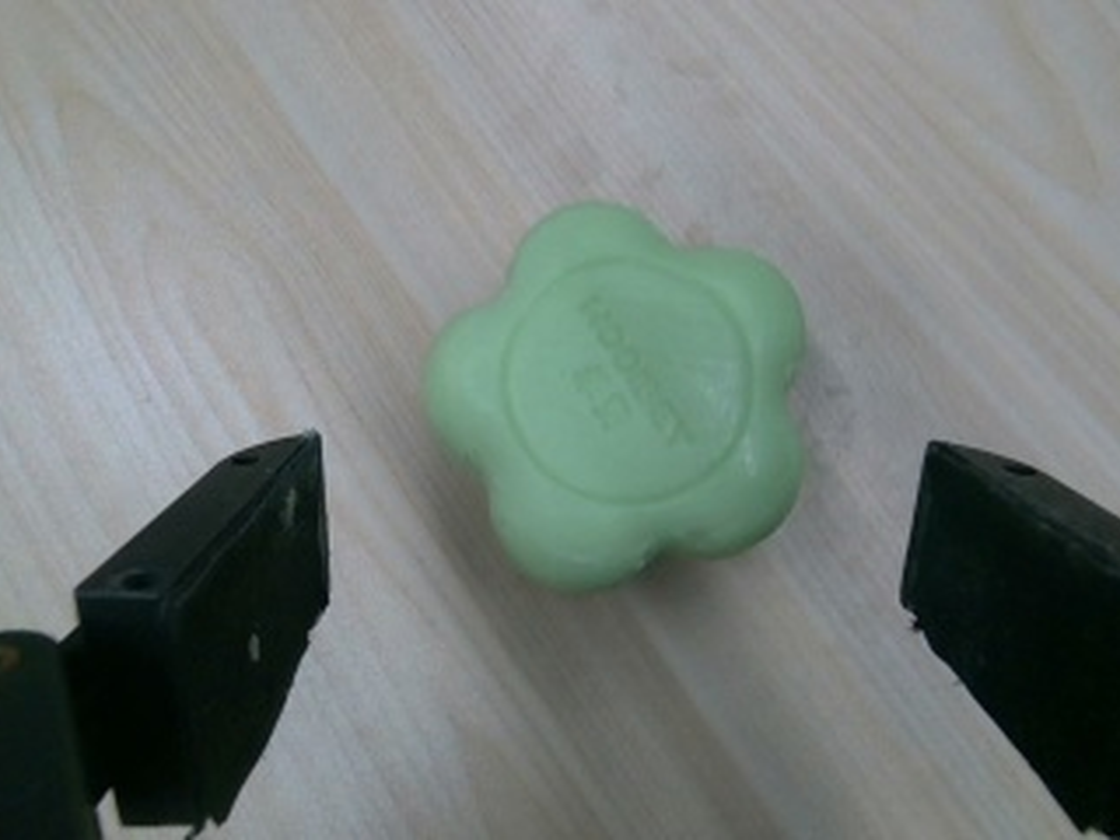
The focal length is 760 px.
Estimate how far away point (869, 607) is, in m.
0.148
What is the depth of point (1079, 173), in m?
0.161
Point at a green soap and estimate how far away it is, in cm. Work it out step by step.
Position in the image: (607, 379)
Opposite edges: (616, 208), (616, 582)
Span in the image = 582 − 208 = 374 px
Real span ≈ 6.1 cm
Depth = focal length × real span / span in the image = 760 × 6.1 / 374 = 12.4 cm
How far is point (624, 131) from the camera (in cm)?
16.2
